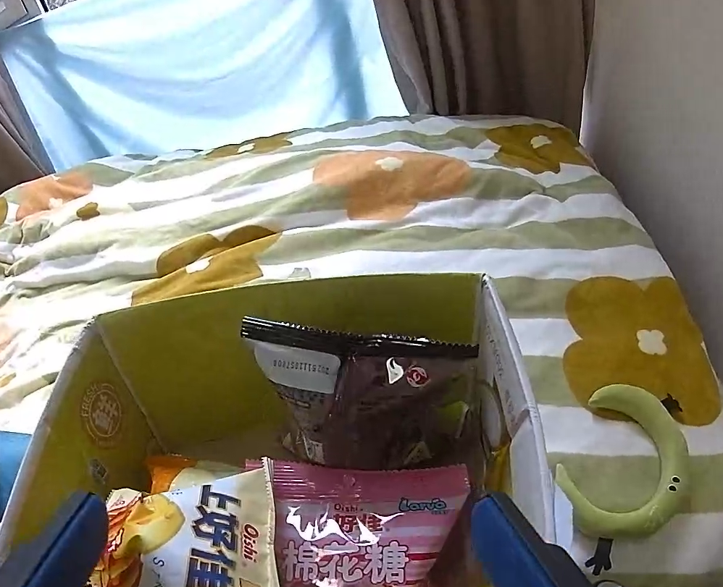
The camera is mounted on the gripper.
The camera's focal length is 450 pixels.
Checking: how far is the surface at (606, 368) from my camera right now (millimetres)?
roughly 491 millimetres

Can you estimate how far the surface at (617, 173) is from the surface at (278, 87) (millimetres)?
roughly 947 millimetres

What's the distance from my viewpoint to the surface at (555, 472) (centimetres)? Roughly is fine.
roughly 42 centimetres

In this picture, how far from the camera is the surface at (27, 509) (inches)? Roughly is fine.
roughly 6 inches

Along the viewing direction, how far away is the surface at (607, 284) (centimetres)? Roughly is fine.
roughly 58 centimetres

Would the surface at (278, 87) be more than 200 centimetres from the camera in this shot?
no

